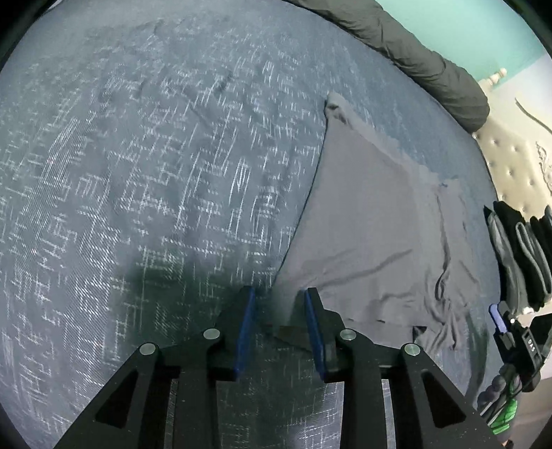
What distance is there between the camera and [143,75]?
0.438 ft

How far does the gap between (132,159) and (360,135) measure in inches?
8.89

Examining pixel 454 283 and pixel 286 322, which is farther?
pixel 454 283

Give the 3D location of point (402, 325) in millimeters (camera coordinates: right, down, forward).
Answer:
(119, 93, 162)

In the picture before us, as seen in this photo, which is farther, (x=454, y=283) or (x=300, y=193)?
(x=454, y=283)

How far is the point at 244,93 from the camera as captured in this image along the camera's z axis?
17.0cm

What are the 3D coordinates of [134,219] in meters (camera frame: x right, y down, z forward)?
(-0.081, -0.004, 0.105)

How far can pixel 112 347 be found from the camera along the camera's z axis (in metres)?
0.077

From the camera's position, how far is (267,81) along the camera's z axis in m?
0.190

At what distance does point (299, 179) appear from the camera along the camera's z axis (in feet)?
0.531

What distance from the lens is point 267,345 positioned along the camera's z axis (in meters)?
0.113

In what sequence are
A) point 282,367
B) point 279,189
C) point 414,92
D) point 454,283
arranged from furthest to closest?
point 414,92 > point 454,283 > point 279,189 > point 282,367

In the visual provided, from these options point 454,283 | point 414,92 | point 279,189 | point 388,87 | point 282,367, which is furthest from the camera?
point 414,92

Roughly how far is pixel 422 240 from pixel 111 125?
1.055ft

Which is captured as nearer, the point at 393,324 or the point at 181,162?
the point at 181,162

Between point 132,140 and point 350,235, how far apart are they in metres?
0.177

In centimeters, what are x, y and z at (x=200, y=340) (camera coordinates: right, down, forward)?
(-2.8, 4.3, 6.9)

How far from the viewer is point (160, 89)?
13.6 cm

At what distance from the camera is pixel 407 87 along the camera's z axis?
0.489m

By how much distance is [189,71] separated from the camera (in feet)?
0.508

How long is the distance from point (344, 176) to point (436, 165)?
29.4 cm

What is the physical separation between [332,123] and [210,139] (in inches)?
5.18

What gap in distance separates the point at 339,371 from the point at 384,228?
0.158 metres
